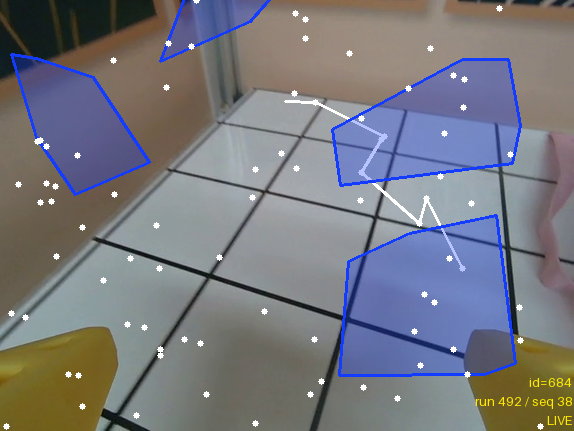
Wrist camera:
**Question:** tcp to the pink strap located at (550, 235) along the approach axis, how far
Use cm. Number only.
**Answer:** 16.6

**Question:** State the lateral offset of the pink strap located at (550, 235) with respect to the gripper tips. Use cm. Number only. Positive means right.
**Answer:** 20.0

